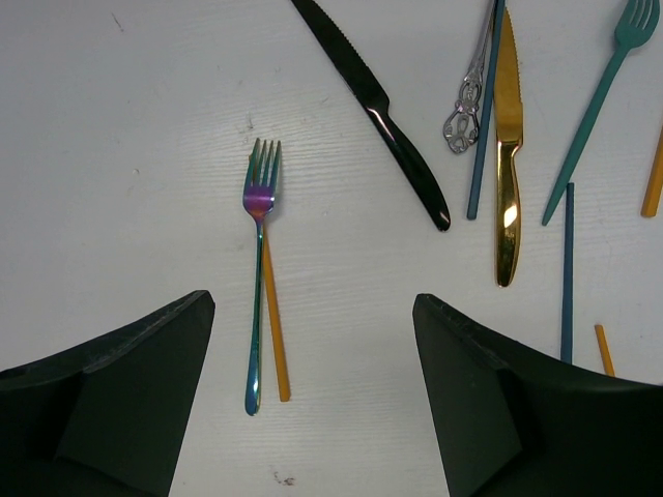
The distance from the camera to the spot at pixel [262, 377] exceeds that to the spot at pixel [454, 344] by 21 cm.
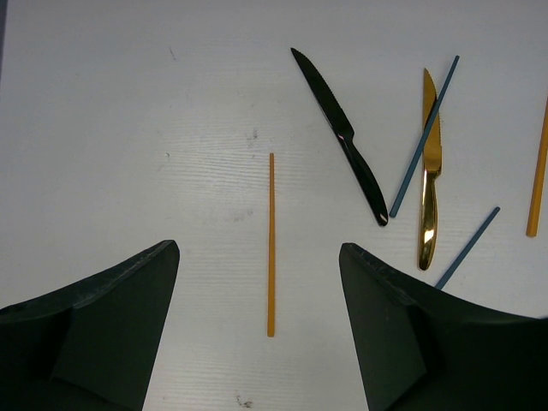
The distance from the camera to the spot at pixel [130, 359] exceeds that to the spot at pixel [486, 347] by 5 cm.
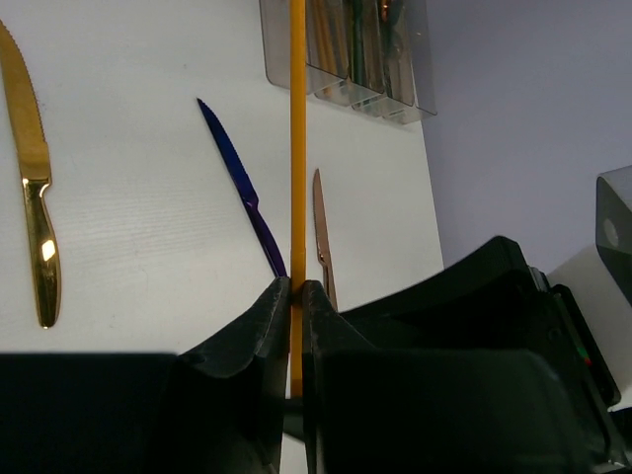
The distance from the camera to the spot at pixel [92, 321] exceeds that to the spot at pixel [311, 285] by 16 cm.
